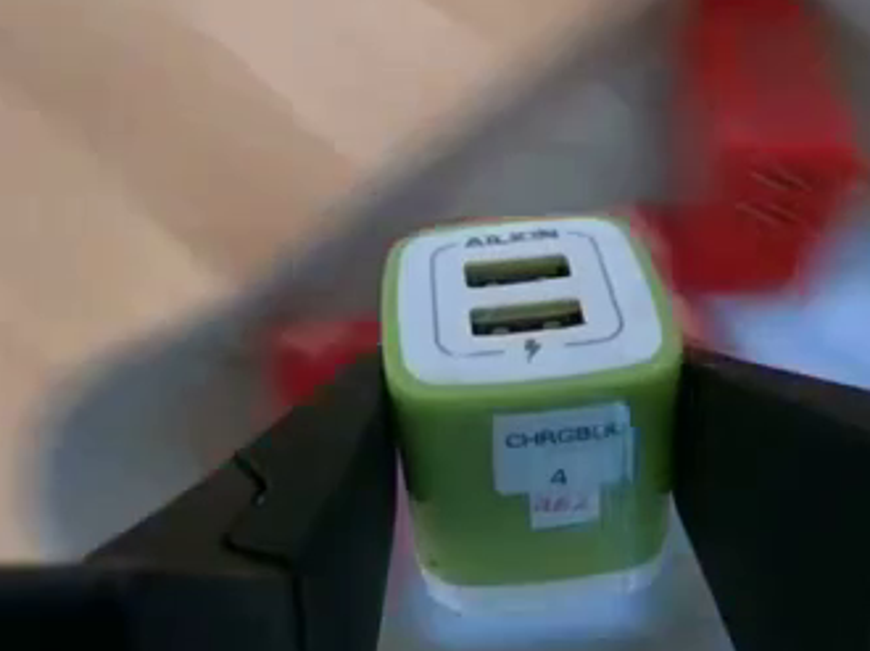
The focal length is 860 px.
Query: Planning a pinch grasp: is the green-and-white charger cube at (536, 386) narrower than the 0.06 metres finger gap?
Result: yep
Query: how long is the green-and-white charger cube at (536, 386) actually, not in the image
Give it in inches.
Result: 1.9 inches
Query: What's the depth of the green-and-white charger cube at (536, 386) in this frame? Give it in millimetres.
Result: 88 millimetres
